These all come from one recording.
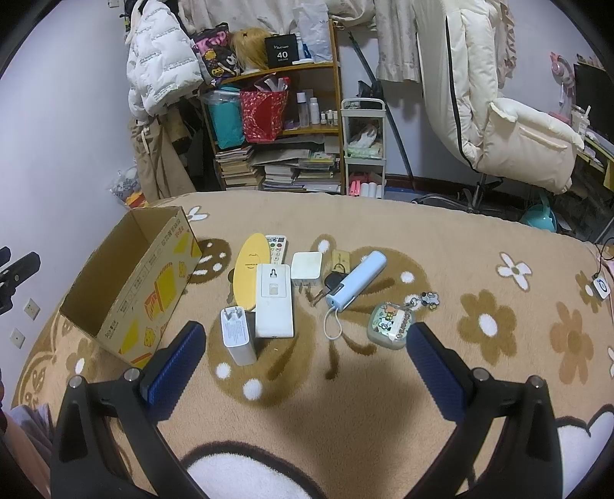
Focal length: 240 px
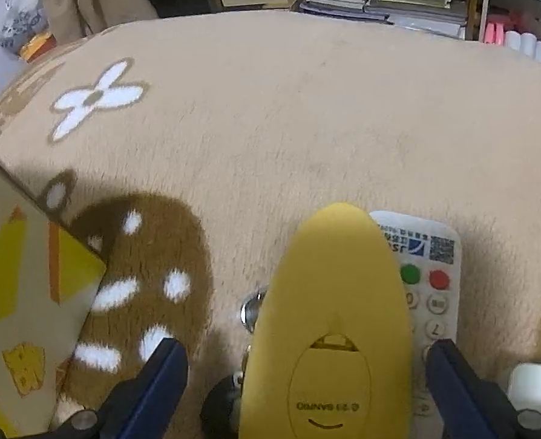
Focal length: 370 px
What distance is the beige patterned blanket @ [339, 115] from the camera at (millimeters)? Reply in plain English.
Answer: Roughly 199 mm from the viewpoint.
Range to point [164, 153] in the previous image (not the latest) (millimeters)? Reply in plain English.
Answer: Looks like 1035 mm.
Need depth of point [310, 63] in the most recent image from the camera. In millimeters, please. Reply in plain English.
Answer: It's about 233 mm away.
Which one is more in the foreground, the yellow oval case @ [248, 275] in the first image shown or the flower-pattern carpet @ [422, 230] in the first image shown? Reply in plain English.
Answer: Should be the yellow oval case.
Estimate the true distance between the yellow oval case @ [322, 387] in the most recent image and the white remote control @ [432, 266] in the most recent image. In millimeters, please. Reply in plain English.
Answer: approx 61 mm
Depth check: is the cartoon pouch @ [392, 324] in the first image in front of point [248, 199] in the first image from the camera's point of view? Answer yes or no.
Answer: Yes
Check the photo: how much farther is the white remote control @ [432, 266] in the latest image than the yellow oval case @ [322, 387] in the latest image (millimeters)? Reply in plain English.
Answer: The white remote control @ [432, 266] in the latest image is 24 mm farther back.
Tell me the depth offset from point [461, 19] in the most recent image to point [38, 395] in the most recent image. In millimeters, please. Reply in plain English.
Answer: That's about -590 mm.
